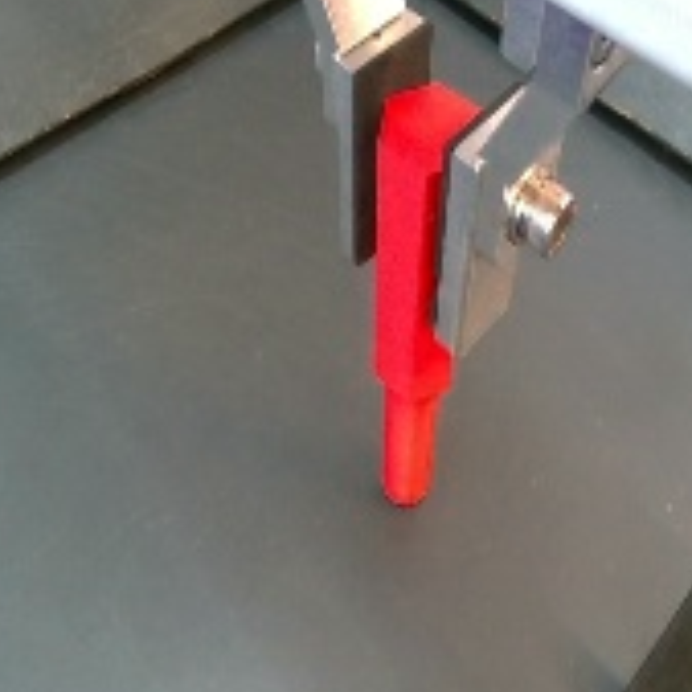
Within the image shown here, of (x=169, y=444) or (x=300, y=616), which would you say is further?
(x=169, y=444)

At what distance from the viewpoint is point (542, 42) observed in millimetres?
98

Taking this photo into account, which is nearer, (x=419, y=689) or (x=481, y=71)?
(x=419, y=689)

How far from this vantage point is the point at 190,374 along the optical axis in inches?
8.93

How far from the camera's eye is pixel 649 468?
0.677ft

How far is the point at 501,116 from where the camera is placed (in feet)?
0.37

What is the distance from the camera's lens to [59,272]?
0.25 m

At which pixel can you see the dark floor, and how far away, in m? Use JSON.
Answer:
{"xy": [116, 489], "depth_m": 0.205}

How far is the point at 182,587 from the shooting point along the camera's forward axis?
0.19m

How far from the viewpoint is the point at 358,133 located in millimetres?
141

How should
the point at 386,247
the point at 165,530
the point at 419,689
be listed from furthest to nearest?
the point at 165,530, the point at 419,689, the point at 386,247

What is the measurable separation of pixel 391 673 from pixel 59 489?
0.11 metres

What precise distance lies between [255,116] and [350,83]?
17.2cm

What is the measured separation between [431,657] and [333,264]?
12.1 cm

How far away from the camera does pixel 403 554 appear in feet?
0.63

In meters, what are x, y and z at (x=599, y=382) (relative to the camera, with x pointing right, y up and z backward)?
(0.091, -0.010, -0.224)

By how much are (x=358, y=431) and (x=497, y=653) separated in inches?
2.74

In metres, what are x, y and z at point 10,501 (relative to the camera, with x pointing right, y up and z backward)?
(-0.105, -0.037, -0.203)
